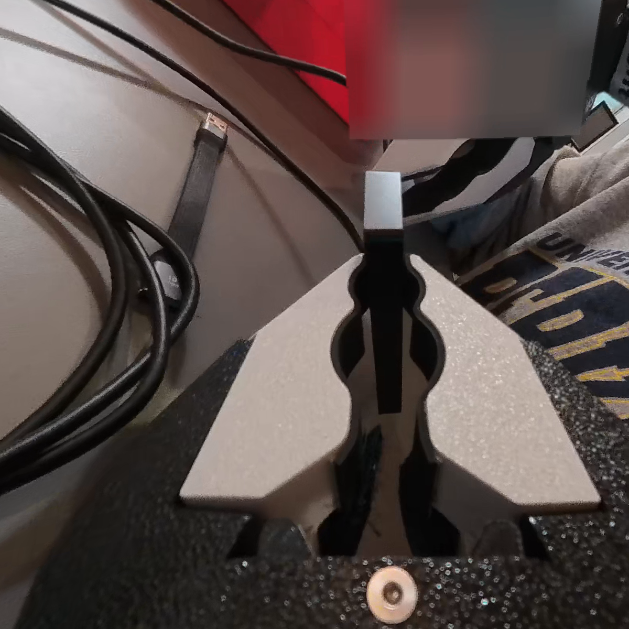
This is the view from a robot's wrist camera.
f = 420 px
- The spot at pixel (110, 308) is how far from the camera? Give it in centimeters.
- 14.4 cm
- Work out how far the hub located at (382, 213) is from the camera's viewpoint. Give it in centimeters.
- 11.2 cm
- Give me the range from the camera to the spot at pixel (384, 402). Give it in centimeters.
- 16.3 cm
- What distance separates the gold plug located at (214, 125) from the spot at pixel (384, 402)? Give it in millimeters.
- 176 mm
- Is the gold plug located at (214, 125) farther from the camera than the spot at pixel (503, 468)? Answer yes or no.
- yes
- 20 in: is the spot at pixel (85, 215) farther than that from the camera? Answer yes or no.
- no
